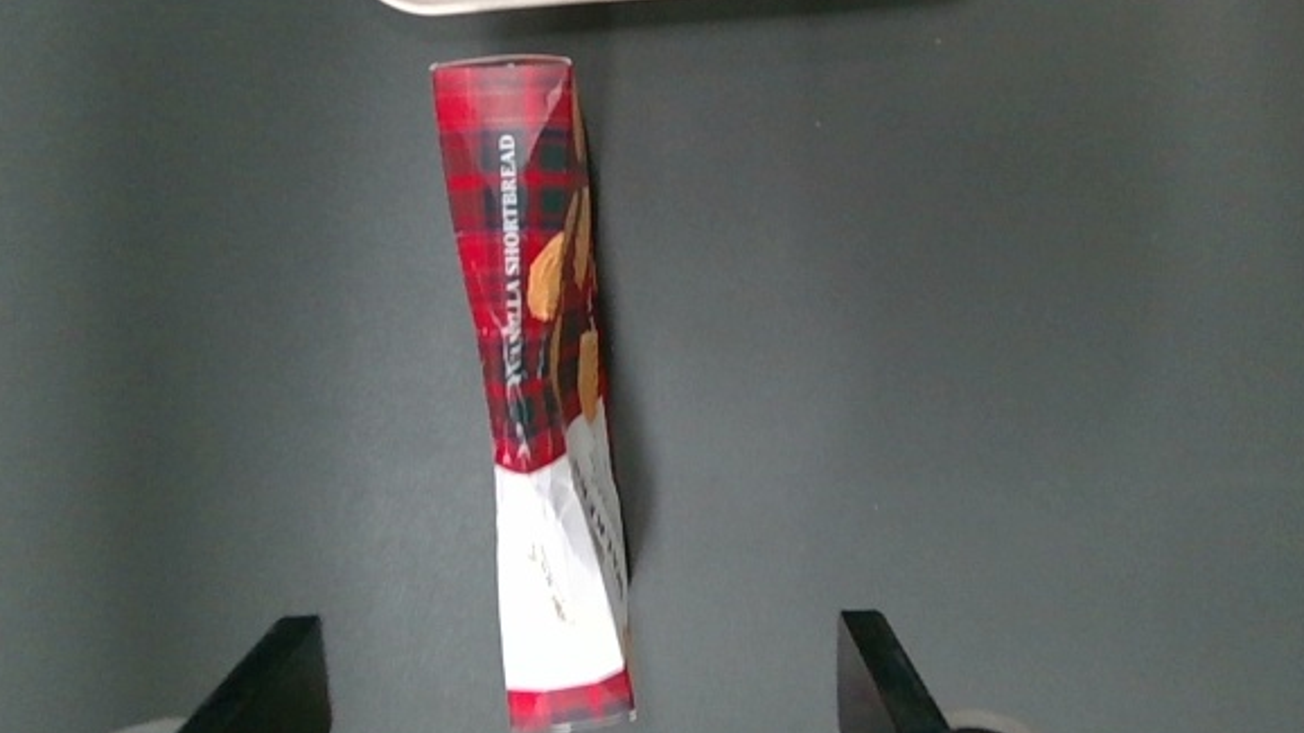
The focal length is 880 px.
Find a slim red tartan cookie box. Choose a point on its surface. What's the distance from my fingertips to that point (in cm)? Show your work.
Where the fingertips would meet: pixel (575, 621), depth ≈ 16.3 cm
Slim red tartan cookie box: pixel (510, 127), depth ≈ 24.8 cm
Forward = object depth − fingertip depth = 24.8 − 16.3 = 8.5 cm
Right of the fingertips ≈ -2.5 cm
Down from the fingertips ≈ -11.3 cm
Straight-line distance = √(forward² + right² + down²) = √(8.5² + (-2.5)² + (-11.3)²) = 14.4 cm
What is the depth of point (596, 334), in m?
0.363
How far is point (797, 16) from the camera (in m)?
0.352
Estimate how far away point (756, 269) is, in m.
0.366
